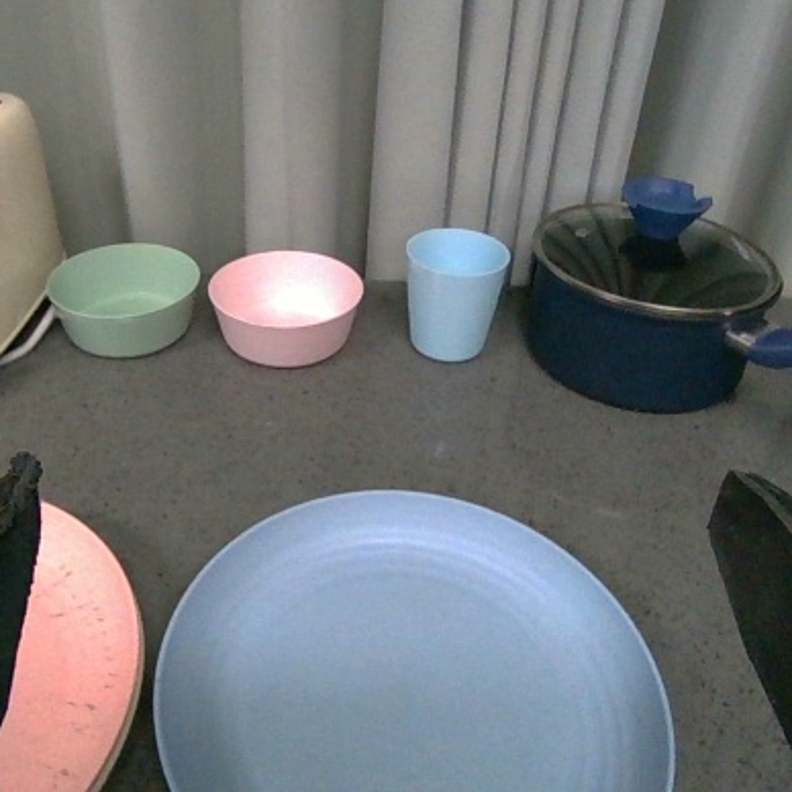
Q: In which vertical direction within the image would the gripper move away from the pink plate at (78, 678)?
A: up
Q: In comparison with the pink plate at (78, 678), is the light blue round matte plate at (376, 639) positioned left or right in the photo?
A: right
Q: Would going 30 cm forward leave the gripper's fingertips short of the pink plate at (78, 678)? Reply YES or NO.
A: NO
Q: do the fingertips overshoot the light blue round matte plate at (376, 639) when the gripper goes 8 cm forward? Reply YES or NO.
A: NO
